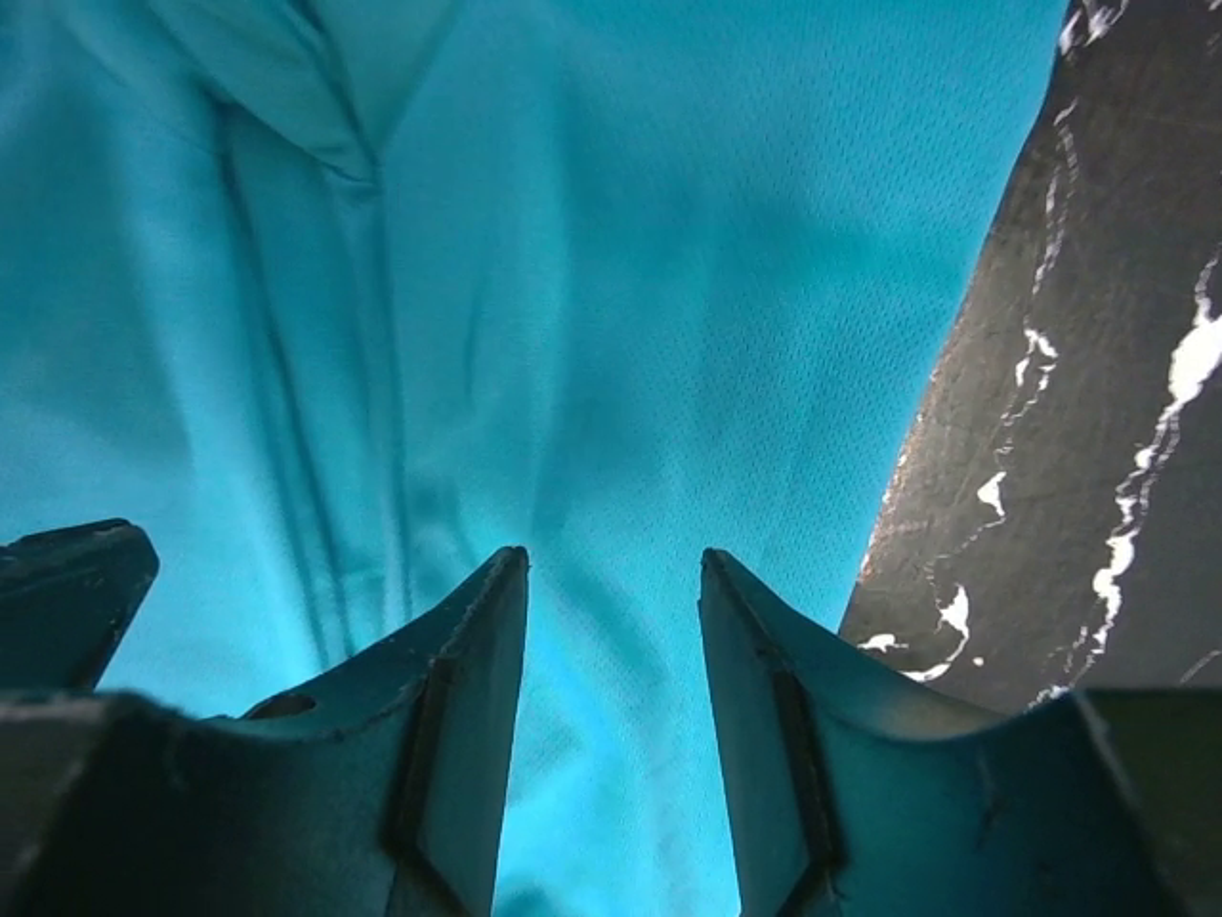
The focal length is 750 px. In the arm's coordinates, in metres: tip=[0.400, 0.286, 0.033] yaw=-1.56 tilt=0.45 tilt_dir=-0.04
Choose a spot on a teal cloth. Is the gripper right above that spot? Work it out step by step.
Teal cloth: pixel (388, 291)
Where the gripper would land: (608, 522)
Gap right in the picture ≈ -0.040 m
Gap up in the picture ≈ 0.052 m
Picture right, in the arm's axes = (cos(yaw), sin(yaw)) = (cos(-1.56), sin(-1.56)) = (0.011, -1.000)
Picture up, in the arm's axes = (-sin(yaw), cos(yaw)) = (1.000, 0.011)
Move = gap right × picture right + gap up × picture up = -0.040 × (0.011, -1.000) + 0.052 × (1.000, 0.011) = (0.052, 0.041) m
Target = tip + move = (0.400, 0.286) + (0.052, 0.041) = (0.452, 0.327) m
Distance to move = √(0.052² + 0.041²) = 0.066 m
Lined up (within 0.02 m)? 0.066 ≥ 0.02, so no
